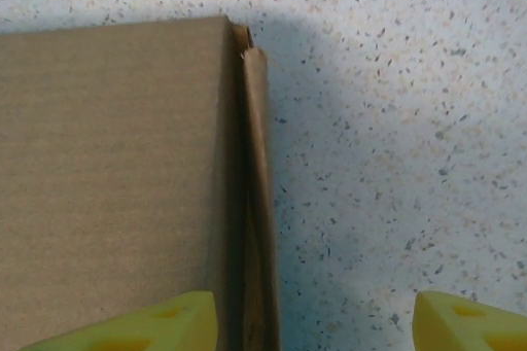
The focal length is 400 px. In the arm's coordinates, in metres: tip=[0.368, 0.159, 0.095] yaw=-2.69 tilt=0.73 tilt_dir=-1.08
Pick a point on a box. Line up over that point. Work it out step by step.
Box: at (125, 190)
Going straight down, the gripper lands at: (320, 293)
Gap right in the image: about -0.059 m
Gap up in the image: about 0.033 m
Image right, in the arm's axes = (cos(yaw), sin(yaw)) = (cos(-2.69), sin(-2.69)) = (-0.900, -0.436)
Image up, in the arm's axes = (-sin(yaw), cos(yaw)) = (0.436, -0.900)
Move = gap right * image right + gap up * image up = -0.059 * (-0.900, -0.436) + 0.033 * (0.436, -0.900) = (0.067, -0.004) m
Target = tip + move = (0.368, 0.159) + (0.067, -0.004) = (0.435, 0.155) m
Distance to move = sqrt(0.067^2 + (-0.004)^2) = 0.067 m
Lined up to begin with (within 0.02 m)? 0.067 >= 0.02, so no
